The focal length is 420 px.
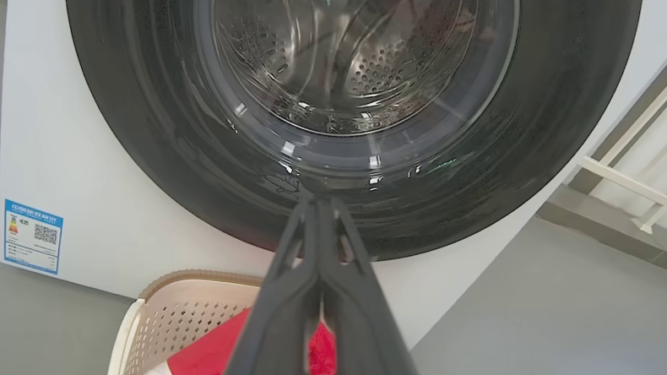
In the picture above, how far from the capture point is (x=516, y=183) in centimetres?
40.5

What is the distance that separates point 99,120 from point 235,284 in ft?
0.778

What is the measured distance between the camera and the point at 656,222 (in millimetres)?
1447

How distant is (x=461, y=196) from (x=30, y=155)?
1.468 ft

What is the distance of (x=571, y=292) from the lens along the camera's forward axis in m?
1.102

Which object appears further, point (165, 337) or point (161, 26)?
point (165, 337)

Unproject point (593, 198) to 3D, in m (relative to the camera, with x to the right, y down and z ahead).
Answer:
(0.916, 0.040, 1.444)

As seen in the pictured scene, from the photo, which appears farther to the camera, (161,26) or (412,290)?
(412,290)

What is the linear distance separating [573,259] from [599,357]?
37.6cm

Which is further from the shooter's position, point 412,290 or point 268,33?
point 412,290

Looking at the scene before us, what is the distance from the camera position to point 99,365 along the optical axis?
1.599 ft

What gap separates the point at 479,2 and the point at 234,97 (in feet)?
0.797

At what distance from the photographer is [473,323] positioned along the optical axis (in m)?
0.847

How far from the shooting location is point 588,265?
49.65 inches

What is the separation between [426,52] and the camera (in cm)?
38.4

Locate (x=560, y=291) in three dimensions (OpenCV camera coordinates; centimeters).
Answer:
(58.0, 26.5, 107.9)

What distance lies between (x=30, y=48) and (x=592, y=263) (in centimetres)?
146.9

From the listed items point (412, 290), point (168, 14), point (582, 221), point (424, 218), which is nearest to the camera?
point (168, 14)

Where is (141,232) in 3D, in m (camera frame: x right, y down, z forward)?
(-0.222, 0.052, 0.482)

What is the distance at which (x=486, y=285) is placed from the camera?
962 mm

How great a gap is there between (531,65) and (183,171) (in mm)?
334

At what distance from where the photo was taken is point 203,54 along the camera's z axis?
37.5 centimetres

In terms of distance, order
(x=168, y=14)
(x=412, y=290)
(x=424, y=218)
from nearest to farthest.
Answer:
1. (x=168, y=14)
2. (x=424, y=218)
3. (x=412, y=290)
